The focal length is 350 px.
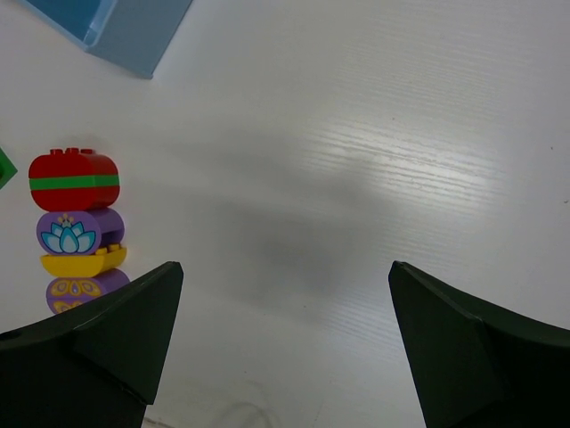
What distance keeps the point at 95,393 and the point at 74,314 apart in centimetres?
2.0

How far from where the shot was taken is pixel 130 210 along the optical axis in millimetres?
314

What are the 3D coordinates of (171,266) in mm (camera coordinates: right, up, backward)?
(-48, -19, -139)

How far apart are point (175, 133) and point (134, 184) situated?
6.0 cm

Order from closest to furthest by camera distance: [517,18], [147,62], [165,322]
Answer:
1. [165,322]
2. [517,18]
3. [147,62]

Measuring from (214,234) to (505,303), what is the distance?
0.790ft

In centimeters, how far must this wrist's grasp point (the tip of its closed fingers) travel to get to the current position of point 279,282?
15.3

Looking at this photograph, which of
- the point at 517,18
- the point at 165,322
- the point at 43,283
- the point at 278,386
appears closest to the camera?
the point at 165,322

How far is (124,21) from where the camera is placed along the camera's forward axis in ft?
0.763

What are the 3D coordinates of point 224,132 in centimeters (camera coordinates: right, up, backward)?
(-5.5, 7.1, -29.0)

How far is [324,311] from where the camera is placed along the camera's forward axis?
0.295 m

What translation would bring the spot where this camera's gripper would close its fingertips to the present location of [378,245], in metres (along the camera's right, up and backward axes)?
(0.073, 0.000, -0.131)

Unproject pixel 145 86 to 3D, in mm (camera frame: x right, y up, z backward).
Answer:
(-124, 113, -296)

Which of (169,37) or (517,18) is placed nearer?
(517,18)

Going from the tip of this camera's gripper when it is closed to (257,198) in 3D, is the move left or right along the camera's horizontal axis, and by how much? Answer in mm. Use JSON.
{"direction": "left", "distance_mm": 25}

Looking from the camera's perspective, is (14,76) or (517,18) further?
(14,76)

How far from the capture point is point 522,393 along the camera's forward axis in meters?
0.066

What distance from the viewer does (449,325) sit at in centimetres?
9.4

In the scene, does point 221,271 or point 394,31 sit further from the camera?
point 221,271

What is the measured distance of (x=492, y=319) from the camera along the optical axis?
8.3 cm

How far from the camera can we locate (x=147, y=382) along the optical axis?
112 mm

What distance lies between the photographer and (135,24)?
24.2 cm

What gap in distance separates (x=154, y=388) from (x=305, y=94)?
228mm

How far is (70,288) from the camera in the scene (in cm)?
30.0

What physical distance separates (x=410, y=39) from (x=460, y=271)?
17.9cm

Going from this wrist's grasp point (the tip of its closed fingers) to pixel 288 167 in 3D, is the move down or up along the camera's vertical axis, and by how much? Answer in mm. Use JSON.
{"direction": "up", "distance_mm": 63}

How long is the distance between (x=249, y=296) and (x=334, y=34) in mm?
222
